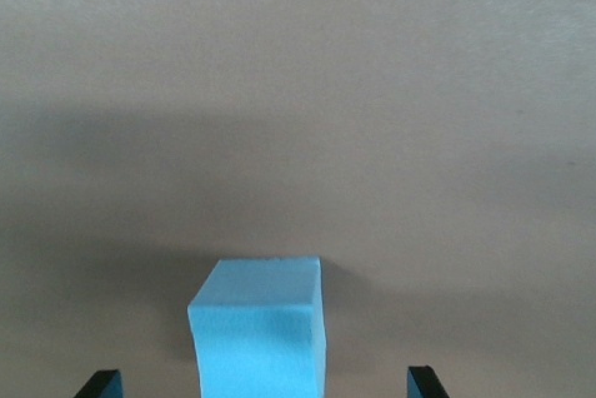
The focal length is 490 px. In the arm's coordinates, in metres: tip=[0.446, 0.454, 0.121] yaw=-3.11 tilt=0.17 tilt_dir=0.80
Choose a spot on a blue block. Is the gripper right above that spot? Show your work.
Blue block: pixel (258, 326)
Spot straight below the gripper: (286, 312)
Gap right in the picture ≈ -0.012 m
Gap up in the picture ≈ -0.006 m
Picture right, in the arm's axes = (cos(yaw), sin(yaw)) = (cos(-3.11), sin(-3.11)) = (-1.000, -0.032)
Picture up, in the arm's axes = (-sin(yaw), cos(yaw)) = (0.032, -1.000)
Move = gap right * picture right + gap up * picture up = -0.012 * (-1.000, -0.032) + (-0.006) * (0.032, -1.000) = (0.012, 0.006) m
New position = tip + move = (0.446, 0.454) + (0.012, 0.006) = (0.458, 0.460) m
Length of the move = sqrt(0.012^2 + 0.006^2) = 0.013 m
Lined up (within 0.02 m)? 0.013 < 0.02, so yes
